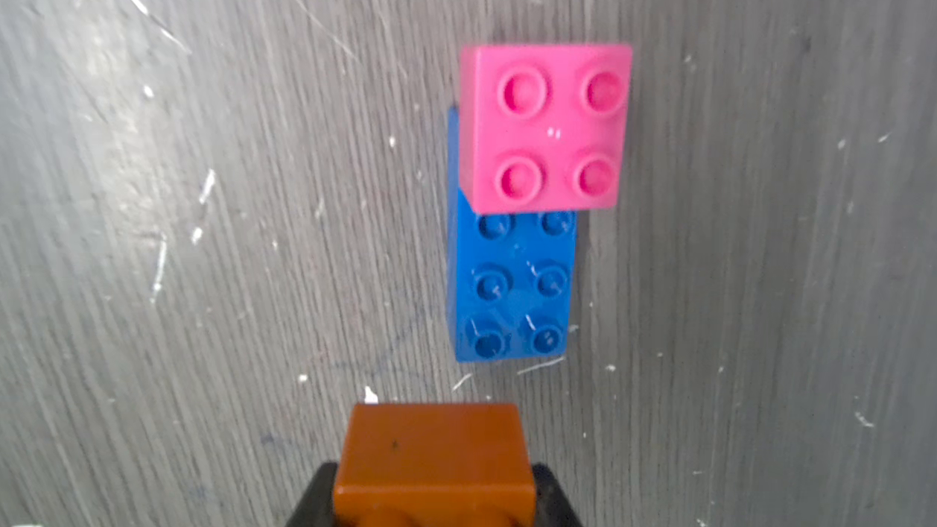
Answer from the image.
- Self-check: in my camera frame, up or down to aim at the pink brick? Tell me briefly.
- The gripper should go up.
- Is the gripper currently to the right of the pink brick, so that it must move left? Write 1 for yes and 0 for no.
- 0
- Along the direction of approach, how far does the pink brick lie ahead of the tips? Tell me briefly.
- 3.1 cm in the pointing direction.
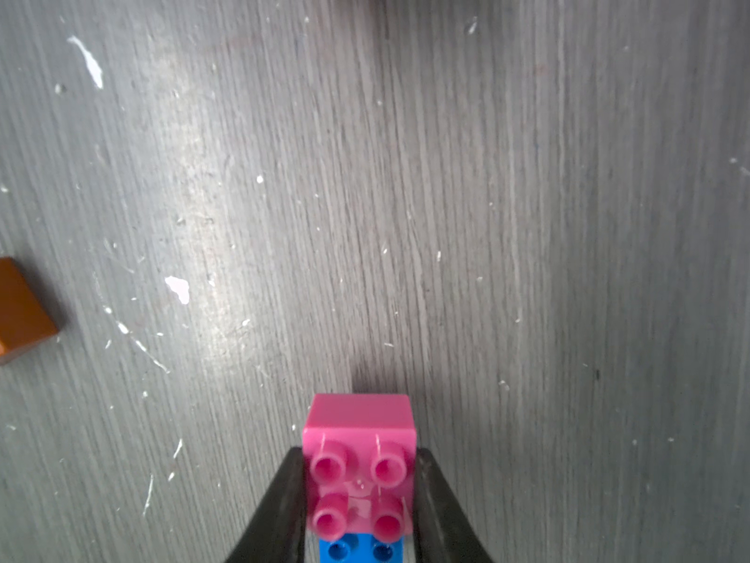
- Self-check: in my camera frame, up or down to aim at the lego @ (360, 429)? Tell me briefly.
- The gripper should go up.
